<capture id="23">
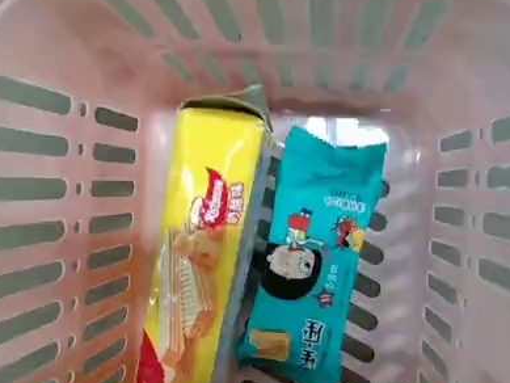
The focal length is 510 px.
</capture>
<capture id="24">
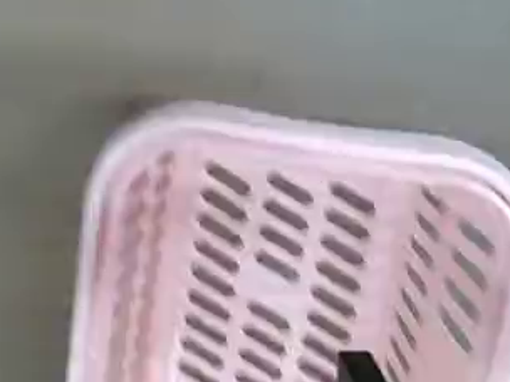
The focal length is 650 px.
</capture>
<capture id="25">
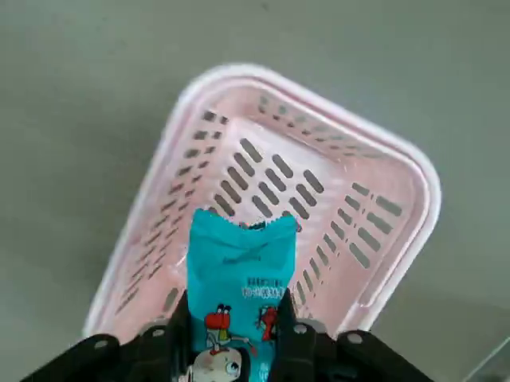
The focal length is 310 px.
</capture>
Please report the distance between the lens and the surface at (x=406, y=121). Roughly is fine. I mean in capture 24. 0.43 m
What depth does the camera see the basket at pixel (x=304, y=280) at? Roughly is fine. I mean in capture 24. 0.45 m
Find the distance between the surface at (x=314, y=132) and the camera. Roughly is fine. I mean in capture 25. 0.27 m
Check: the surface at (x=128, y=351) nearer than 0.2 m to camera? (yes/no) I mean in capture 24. no
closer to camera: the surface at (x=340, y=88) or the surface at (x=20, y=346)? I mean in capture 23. the surface at (x=20, y=346)
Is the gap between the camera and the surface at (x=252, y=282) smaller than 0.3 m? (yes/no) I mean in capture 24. no
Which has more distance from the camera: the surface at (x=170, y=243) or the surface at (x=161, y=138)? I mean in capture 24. the surface at (x=170, y=243)
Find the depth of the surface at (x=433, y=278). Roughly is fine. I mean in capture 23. 0.24 m
